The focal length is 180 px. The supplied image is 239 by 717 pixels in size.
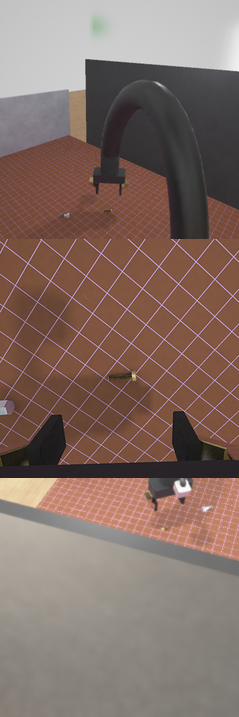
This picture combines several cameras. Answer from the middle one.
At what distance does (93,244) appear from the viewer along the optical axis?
17.1 cm

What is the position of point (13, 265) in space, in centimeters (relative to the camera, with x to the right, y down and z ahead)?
(-10.1, -8.9, 18.1)

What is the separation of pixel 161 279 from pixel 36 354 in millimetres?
153

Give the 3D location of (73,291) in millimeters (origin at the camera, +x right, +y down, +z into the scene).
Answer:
(-46, -66, 183)

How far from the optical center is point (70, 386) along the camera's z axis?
0.692ft

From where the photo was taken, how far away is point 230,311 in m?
0.176

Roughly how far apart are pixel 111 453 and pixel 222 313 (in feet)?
0.691

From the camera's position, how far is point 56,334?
0.196m

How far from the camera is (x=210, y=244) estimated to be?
6.40 inches

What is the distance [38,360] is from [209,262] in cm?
20.1

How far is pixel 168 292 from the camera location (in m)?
0.176

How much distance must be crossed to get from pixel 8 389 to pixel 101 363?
0.113 metres

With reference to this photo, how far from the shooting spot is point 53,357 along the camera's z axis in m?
0.203

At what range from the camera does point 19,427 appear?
0.230 m

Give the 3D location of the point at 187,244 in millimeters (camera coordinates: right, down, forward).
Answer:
(63, -107, 164)

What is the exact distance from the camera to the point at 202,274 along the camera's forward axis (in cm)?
17.0

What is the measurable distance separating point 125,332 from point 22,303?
10.8cm
